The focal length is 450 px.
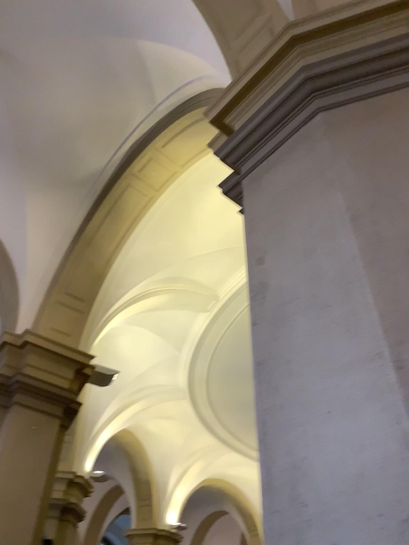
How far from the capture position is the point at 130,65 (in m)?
4.63

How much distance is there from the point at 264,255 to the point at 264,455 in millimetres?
892

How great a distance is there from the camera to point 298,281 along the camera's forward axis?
1.83 m

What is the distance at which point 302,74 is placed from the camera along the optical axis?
2.45 m

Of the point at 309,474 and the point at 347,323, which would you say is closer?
the point at 309,474

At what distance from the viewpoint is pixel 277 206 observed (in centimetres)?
221

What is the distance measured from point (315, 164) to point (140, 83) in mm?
3355

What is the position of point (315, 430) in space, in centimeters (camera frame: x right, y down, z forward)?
(35, 50, 143)

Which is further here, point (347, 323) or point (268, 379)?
point (268, 379)

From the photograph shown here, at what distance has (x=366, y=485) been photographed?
1.22 metres

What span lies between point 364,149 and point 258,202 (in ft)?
1.98

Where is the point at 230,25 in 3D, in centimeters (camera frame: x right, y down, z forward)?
(19, -185, 342)

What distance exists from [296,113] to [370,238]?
42.0 inches

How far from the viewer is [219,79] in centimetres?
391

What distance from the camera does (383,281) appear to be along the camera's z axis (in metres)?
1.52

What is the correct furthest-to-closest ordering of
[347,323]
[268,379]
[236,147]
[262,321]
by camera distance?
[236,147] > [262,321] > [268,379] > [347,323]

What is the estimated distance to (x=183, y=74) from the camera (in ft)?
14.4

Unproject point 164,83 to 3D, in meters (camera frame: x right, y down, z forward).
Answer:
(-0.43, -1.96, 4.73)

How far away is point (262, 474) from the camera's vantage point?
5.00 ft

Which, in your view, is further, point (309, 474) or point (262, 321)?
point (262, 321)

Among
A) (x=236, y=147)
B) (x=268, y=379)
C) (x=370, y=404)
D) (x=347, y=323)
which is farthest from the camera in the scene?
(x=236, y=147)

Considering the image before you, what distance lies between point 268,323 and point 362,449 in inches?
26.6

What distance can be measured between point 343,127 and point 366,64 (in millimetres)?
437
